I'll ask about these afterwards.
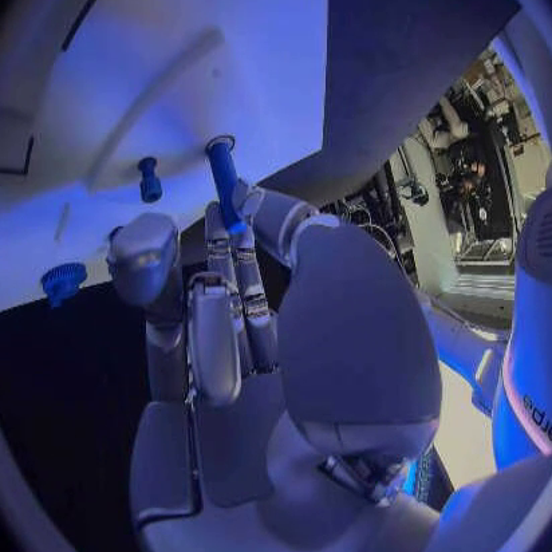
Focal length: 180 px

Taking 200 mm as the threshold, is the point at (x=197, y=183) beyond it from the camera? No
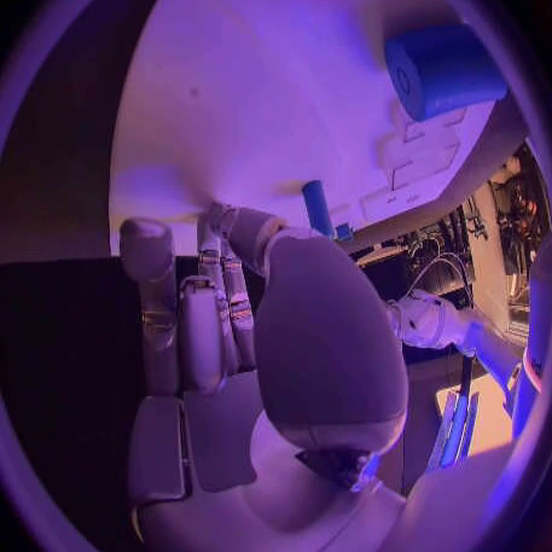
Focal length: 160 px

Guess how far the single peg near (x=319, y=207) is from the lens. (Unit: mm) I'd say 110 mm.
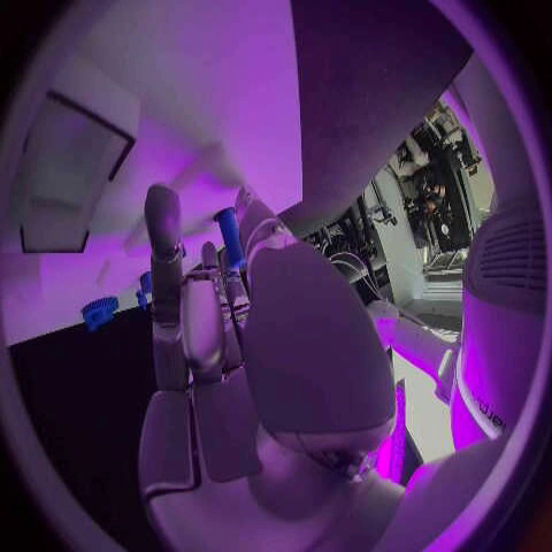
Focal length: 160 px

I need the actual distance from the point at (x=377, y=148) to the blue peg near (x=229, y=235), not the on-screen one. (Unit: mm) Somewhere around 217 mm.
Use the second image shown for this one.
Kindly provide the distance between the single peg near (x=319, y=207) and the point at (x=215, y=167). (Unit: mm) Roughly 74 mm in a straight line.
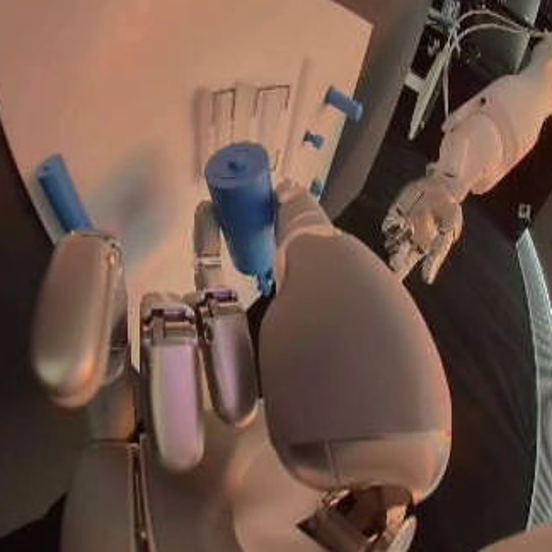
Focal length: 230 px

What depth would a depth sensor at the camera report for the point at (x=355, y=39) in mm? Estimated at 225 mm.
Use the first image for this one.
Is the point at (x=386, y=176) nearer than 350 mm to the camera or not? No
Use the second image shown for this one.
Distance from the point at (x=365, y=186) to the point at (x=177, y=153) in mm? About 179 mm apart.
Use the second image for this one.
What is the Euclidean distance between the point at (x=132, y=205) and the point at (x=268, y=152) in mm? Looks like 103 mm.
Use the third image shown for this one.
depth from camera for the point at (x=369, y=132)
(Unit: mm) That's 121 mm.
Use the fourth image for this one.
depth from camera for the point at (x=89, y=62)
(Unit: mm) 66 mm, roughly.
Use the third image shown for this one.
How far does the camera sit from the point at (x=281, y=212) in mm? Approximately 226 mm.
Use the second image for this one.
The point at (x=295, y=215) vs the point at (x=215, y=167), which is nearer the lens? It looks like the point at (x=215, y=167) is nearer.
